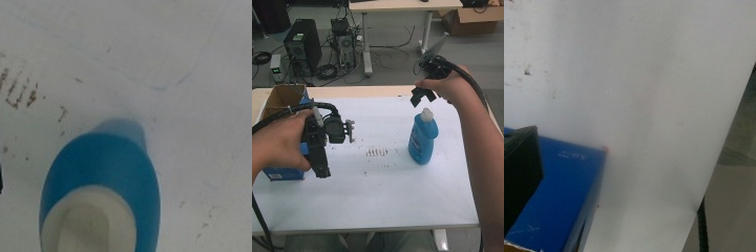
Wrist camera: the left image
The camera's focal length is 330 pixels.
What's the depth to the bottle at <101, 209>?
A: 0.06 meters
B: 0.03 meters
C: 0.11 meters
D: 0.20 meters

C

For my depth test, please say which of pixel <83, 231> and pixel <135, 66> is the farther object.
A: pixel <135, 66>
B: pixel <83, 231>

A

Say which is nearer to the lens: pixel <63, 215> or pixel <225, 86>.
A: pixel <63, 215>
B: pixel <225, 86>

A

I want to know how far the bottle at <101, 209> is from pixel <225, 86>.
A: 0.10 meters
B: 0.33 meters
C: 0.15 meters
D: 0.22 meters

D

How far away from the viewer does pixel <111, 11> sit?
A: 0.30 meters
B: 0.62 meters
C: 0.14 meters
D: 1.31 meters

A

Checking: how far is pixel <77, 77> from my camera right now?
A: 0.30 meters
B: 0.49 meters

A

